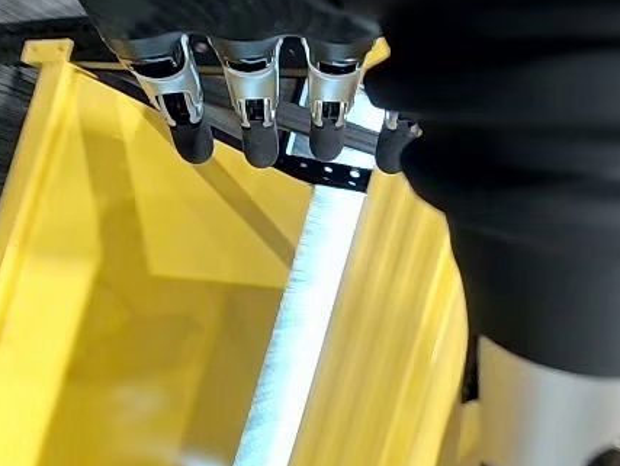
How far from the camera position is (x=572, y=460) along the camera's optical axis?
63 mm

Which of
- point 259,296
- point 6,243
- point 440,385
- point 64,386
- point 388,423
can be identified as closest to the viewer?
point 388,423

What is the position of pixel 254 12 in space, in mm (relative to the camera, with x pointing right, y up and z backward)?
(-10, 41, -85)

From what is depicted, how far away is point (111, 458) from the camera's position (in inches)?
16.93

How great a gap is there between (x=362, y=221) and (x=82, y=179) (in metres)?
0.283

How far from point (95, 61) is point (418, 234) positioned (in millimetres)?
289

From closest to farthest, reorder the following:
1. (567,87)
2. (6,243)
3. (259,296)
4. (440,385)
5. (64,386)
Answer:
(567,87), (440,385), (6,243), (64,386), (259,296)

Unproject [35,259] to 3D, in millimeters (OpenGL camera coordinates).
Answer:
(-217, -21, -348)

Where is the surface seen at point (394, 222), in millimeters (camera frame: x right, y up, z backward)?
(34, 4, -186)

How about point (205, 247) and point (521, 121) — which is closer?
point (521, 121)

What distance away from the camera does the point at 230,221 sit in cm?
53.4

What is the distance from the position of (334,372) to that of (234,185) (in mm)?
384

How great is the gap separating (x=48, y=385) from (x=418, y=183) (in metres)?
0.409

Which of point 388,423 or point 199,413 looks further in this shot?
point 199,413

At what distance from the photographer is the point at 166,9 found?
0.088 meters

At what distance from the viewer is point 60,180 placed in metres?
0.358

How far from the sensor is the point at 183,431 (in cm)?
51.0

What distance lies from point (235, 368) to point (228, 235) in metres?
0.177

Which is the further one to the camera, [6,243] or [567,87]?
[6,243]

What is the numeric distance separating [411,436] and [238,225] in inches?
16.17

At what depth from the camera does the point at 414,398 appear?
16.8cm

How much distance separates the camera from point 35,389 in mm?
361

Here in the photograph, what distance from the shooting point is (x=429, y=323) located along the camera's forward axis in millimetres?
173
